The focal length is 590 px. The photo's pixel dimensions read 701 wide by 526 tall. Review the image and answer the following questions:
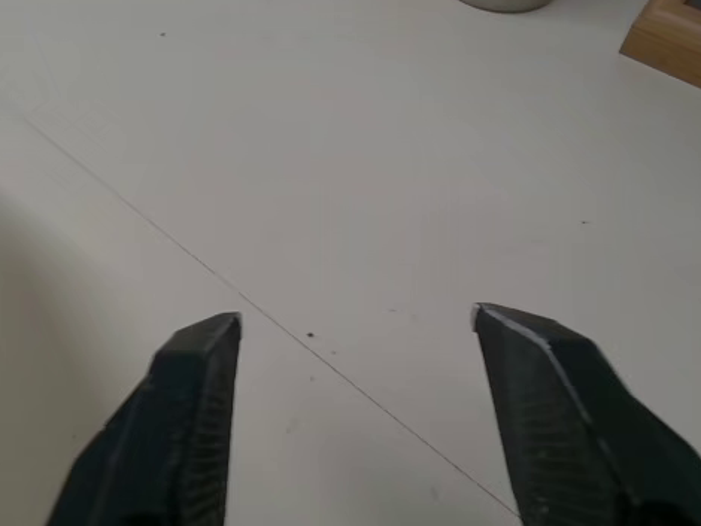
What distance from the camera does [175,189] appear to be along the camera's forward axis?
234mm

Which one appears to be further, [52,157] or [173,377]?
[52,157]

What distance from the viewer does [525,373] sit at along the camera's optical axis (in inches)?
3.27

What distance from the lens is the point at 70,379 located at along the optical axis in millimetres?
180

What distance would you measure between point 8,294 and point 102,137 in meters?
0.08

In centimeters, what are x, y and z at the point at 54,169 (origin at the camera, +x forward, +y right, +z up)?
(23.6, -12.4, 3.9)

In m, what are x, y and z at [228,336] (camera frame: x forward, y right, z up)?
(0.089, -0.019, -0.011)

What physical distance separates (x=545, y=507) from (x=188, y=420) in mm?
47

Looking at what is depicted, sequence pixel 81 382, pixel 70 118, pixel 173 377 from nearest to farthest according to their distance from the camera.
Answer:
1. pixel 173 377
2. pixel 81 382
3. pixel 70 118

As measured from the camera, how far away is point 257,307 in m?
0.20

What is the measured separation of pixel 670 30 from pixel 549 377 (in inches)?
11.81

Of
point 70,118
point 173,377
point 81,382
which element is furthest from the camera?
point 70,118

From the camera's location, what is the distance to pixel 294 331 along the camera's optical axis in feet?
0.65

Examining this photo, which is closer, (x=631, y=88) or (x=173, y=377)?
(x=173, y=377)

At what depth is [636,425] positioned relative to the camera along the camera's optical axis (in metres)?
0.07

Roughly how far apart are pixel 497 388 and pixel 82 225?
7.12 inches

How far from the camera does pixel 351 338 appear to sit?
0.20m

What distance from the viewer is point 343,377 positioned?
0.602 ft

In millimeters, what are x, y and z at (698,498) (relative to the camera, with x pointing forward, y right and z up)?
(63, 36, -24)

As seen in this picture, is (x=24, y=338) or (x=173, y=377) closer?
(x=173, y=377)

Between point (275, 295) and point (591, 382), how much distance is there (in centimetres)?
14.5

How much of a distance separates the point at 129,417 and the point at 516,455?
54 mm

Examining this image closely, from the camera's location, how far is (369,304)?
0.21 m
